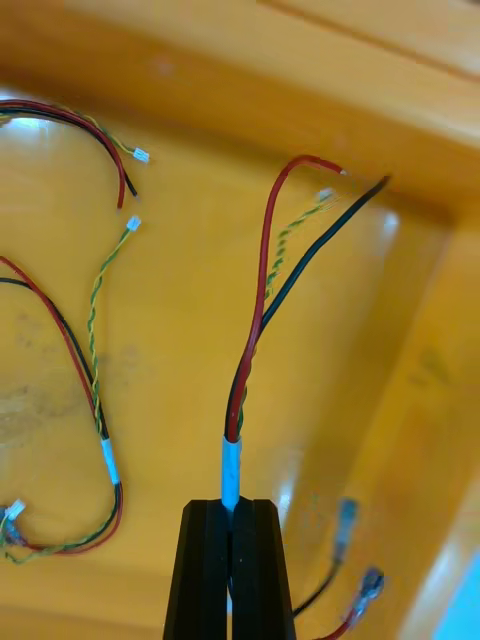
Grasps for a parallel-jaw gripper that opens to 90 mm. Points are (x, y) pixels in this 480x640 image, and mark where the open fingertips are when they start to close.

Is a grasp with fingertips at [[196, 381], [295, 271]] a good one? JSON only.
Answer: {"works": true}

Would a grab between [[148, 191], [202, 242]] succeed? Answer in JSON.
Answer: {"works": false, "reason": "misses"}

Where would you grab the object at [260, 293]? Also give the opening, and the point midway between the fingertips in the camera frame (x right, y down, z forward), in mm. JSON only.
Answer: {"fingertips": [[226, 298], [278, 337]], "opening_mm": 27, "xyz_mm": [9, -1, 156]}

